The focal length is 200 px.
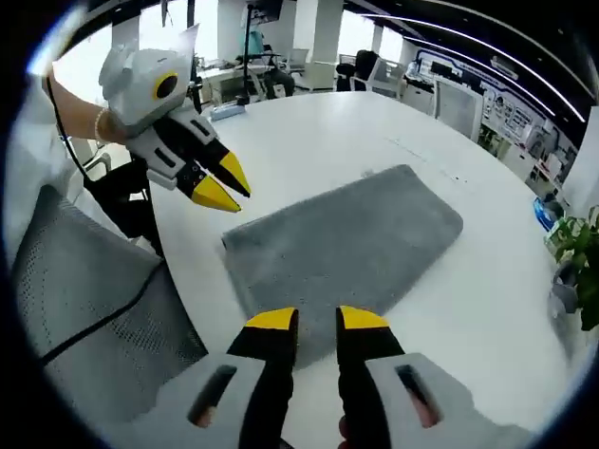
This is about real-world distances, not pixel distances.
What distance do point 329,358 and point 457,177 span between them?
50.4cm

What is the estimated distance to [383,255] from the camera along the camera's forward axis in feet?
0.766

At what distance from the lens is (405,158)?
41.4cm

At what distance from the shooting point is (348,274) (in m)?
0.217

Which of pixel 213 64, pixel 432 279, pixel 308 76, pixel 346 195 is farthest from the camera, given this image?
pixel 308 76

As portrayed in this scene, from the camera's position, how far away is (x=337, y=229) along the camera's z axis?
10.21 inches

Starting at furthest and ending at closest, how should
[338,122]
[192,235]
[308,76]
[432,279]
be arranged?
[308,76] → [338,122] → [192,235] → [432,279]

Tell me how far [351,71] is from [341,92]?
179.3 centimetres

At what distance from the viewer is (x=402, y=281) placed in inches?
8.27

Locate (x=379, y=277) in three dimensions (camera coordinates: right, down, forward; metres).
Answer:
(0.092, 0.062, 0.214)

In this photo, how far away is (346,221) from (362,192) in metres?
0.073

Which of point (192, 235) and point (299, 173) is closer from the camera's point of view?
point (192, 235)

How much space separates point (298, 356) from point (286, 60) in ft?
14.975

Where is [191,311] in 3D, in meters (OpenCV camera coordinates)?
(-0.120, 0.096, 0.183)

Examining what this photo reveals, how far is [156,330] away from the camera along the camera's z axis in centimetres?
12.9

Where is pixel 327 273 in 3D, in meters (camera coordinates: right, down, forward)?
(0.031, 0.055, 0.218)

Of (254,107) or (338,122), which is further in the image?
(254,107)

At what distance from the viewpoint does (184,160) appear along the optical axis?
158mm

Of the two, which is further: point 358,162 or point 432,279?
point 358,162

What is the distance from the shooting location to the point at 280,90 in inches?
109.99

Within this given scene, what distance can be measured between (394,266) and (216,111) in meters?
0.618

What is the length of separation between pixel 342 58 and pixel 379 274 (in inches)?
129.84

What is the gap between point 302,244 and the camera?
0.243 metres
